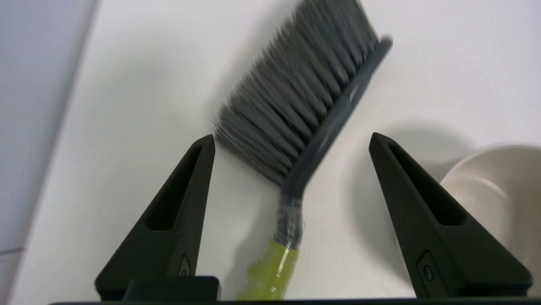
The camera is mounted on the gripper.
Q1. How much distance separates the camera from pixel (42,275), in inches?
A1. 8.0 inches.

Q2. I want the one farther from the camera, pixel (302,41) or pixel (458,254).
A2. Pixel (302,41).

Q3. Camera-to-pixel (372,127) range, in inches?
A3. 8.9 inches.

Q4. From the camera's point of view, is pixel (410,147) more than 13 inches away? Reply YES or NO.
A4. NO.

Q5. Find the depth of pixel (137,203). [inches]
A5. 8.4 inches.

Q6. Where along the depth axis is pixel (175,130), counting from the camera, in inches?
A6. 8.9 inches.

